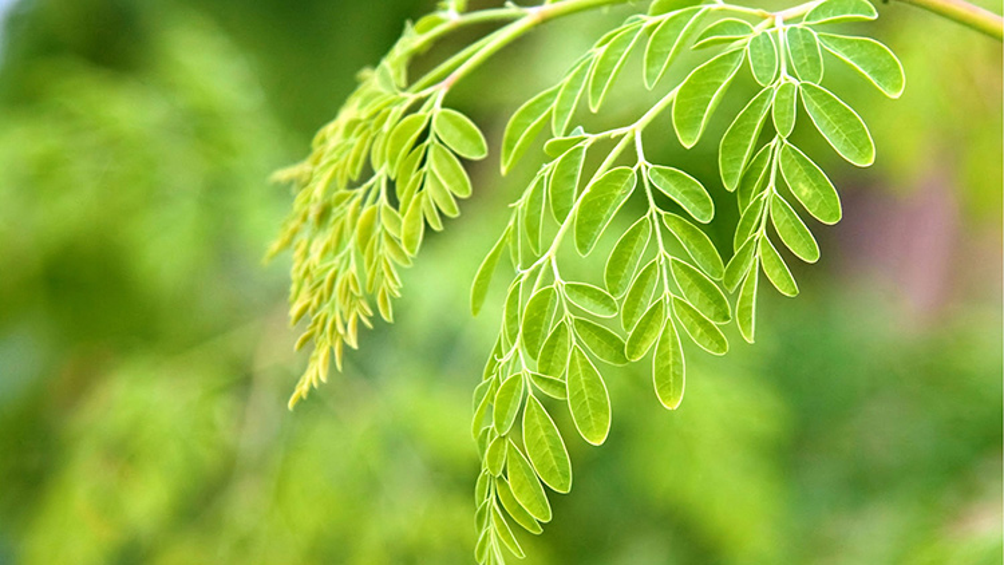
> quick q: pixel [782, 93] farther from cam than pixel [384, 229]? Answer in JSON.
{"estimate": false}
> Give me the range from the camera to the small green leaflet at [742, 138]. Give it in meters. Answer in JSON.
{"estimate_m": 0.242}
> I'd like the distance from the camera to pixel [706, 285]. Give it in meters. Answer in JSON.
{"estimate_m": 0.244}
